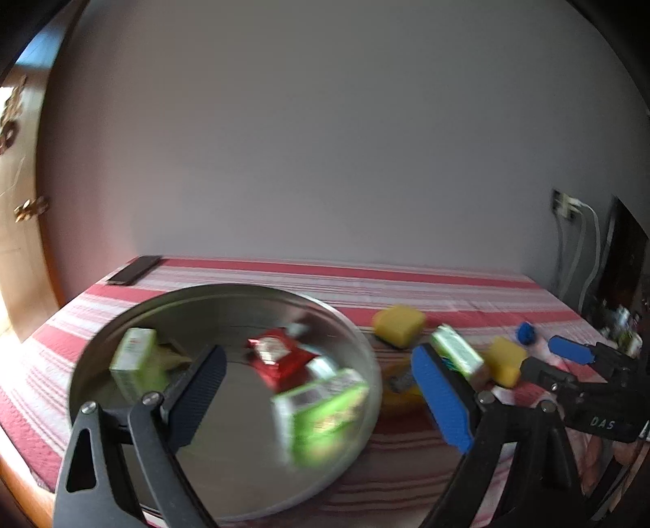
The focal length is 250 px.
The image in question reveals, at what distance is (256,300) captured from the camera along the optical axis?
0.277 metres

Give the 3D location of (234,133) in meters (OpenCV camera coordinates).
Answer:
(-0.175, -0.302, 0.435)

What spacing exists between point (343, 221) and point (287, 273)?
163 mm

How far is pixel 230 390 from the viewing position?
0.208 m

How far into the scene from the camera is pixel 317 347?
25.4 centimetres

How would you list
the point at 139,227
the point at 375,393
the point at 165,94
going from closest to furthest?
the point at 375,393 < the point at 165,94 < the point at 139,227

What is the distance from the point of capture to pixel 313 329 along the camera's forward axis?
0.846 ft

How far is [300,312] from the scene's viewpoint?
26.4 centimetres

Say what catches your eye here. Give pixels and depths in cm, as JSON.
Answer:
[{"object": "red snack packet", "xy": [278, 357], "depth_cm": 22.5}, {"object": "bench", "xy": [447, 292], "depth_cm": 43.0}, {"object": "metal bowl", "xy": [366, 357], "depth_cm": 17.8}, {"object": "dark phone", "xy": [134, 270], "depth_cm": 43.3}, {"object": "green carton", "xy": [136, 359], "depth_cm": 13.5}]

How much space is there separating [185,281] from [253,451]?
1.174 ft

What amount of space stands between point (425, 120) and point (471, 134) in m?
0.127

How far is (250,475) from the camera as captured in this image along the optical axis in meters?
0.132

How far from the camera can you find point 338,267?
51.7 centimetres

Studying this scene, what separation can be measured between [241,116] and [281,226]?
260mm

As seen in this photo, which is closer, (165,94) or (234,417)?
(234,417)

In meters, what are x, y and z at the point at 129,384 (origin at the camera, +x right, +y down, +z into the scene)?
(-0.135, 0.076, 0.127)

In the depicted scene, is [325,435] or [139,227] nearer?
[325,435]

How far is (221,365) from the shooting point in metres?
0.102
